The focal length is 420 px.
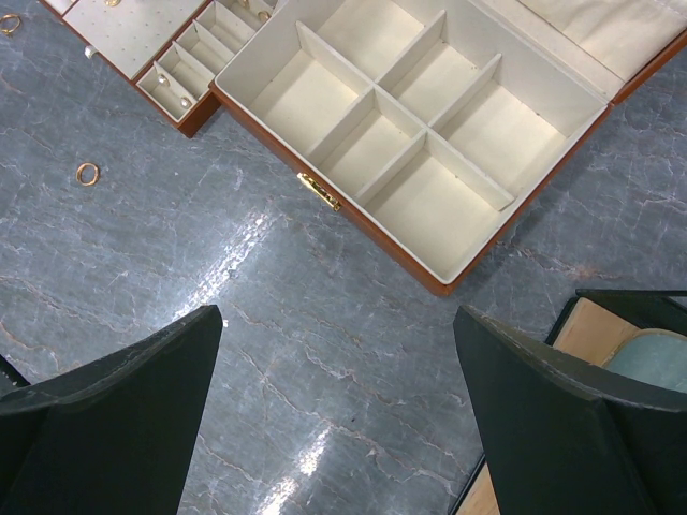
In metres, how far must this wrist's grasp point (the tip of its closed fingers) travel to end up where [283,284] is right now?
0.203

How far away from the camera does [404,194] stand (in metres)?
0.339

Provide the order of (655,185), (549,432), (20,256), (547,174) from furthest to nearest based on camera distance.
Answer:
(20,256), (655,185), (547,174), (549,432)

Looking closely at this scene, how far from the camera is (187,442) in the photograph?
119 millimetres

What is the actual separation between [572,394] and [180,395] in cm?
9.5

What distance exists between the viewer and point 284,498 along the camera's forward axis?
0.330 meters

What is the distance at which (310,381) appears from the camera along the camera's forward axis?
337mm

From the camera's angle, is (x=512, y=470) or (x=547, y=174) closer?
(x=512, y=470)

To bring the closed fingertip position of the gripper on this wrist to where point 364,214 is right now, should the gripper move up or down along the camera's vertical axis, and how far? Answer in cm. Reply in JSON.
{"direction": "up", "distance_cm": 5.1}

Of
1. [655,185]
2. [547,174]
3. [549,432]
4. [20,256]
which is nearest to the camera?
[549,432]

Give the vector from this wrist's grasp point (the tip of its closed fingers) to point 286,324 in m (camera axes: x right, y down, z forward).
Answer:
(-0.043, 0.033, 0.194)

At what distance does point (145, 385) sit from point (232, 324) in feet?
0.846

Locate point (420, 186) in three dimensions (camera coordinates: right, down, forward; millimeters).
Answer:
(63, -58, 339)

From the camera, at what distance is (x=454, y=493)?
32.0cm

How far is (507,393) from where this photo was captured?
0.343 feet

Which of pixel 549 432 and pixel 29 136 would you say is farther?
pixel 29 136

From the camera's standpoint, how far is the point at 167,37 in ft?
1.150

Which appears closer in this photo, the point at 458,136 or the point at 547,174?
the point at 547,174

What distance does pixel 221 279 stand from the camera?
0.351m

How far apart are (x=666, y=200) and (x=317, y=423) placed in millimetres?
328

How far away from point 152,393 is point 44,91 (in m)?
0.407

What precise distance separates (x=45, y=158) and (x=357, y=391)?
34.4 centimetres

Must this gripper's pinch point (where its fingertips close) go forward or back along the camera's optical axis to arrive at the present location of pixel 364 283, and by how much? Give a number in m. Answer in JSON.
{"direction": "forward", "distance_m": 0.192}

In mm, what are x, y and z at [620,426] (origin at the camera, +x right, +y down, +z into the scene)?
(42, 25, 62)

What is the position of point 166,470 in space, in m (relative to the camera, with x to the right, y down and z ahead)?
(-0.044, 0.054, 0.105)

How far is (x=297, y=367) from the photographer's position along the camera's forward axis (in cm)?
33.9

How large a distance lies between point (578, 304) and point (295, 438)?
0.243m
